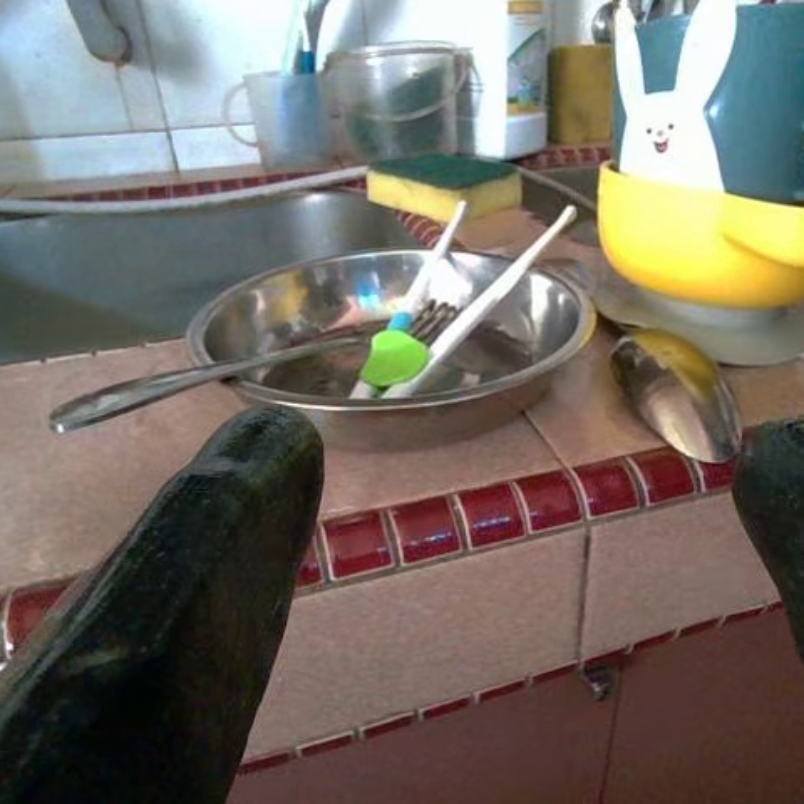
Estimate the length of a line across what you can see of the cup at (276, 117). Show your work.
True size ≈ 8.0 cm
Edge pixels: (273, 72), (281, 170)
Size in pixels = √((281 − 273)² + (170 − 72)²) = 98 px
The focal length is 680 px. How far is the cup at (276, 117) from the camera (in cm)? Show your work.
Distance = focal length × true size / size in pixels = 680 × 8.0 / 98 = 55.5 cm
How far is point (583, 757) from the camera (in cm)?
39.0
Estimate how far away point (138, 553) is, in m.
0.064
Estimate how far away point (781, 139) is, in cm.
23.8
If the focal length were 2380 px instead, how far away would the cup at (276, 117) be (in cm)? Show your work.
Distance = focal length × true size / size in pixels = 2380 × 8.0 / 98 = 194.3 cm
